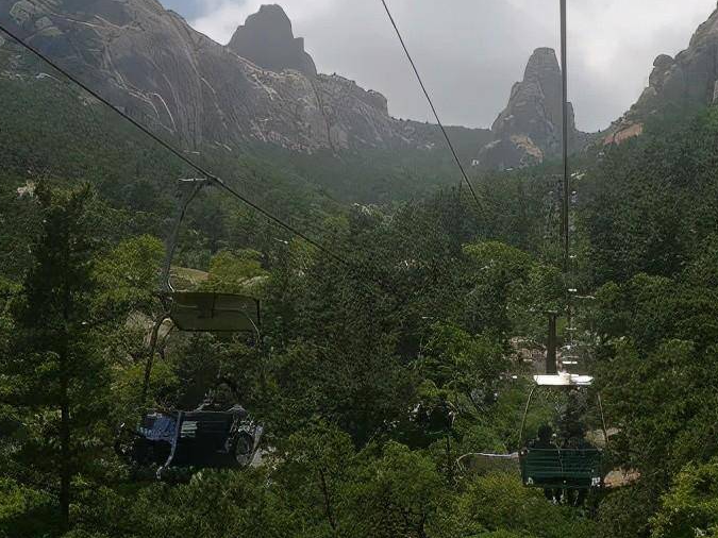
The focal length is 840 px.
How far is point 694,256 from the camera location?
125 ft

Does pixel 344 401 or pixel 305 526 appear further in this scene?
pixel 344 401

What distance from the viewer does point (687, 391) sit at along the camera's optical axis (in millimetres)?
18743

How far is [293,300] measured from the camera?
46.5 m

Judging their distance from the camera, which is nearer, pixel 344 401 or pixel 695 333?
pixel 695 333

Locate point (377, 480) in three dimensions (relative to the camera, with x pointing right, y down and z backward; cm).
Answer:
(55, 529, -2179)

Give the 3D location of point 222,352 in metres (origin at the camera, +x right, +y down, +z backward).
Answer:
(-6.09, 3.74, -40.08)

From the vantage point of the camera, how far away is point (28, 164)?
7150cm

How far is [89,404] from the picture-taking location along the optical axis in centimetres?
1477

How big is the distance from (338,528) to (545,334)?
79.9ft

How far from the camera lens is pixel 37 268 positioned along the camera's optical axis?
47.7ft

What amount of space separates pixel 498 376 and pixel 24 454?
1046 inches

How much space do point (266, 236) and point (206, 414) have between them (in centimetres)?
4149

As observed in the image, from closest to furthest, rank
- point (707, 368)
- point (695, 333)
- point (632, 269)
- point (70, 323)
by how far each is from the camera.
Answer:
point (70, 323) → point (707, 368) → point (695, 333) → point (632, 269)

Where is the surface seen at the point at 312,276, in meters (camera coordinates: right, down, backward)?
(-2.51, 0.37, -48.72)

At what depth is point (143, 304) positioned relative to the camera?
2783 cm

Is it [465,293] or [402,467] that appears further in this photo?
[465,293]

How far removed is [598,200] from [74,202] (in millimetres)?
54060

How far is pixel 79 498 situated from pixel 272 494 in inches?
311

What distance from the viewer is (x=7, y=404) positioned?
14785 millimetres

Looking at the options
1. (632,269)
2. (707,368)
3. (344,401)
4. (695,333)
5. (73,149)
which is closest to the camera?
(707,368)

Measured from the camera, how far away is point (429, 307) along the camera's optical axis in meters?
45.6

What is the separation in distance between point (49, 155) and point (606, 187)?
47.7 metres
